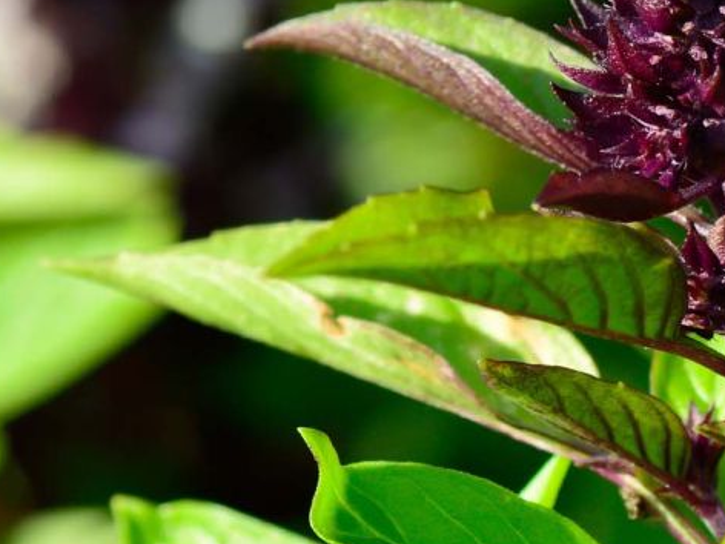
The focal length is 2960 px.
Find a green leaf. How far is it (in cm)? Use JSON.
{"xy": [346, 320], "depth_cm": 24.3}
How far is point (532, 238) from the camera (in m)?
0.204
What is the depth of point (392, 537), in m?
0.220
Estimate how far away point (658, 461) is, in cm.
22.8
